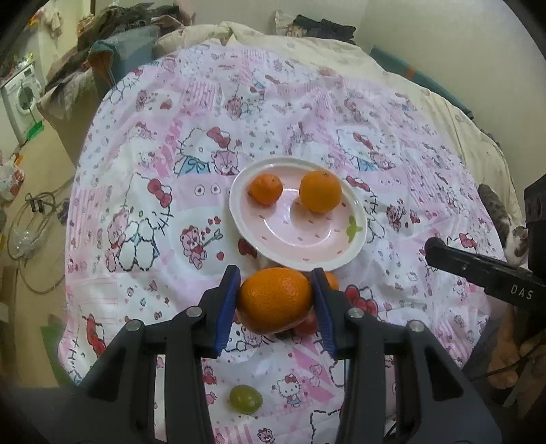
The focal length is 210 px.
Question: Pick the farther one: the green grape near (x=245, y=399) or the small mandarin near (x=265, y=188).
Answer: The small mandarin.

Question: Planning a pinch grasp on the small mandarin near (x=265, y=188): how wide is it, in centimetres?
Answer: 5 cm.

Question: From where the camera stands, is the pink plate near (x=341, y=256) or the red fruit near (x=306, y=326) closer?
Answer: The red fruit.

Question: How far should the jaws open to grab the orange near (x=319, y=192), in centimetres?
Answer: 6 cm.

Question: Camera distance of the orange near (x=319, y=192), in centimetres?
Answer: 28 cm.

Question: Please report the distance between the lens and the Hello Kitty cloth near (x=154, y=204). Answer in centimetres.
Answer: 23 cm.

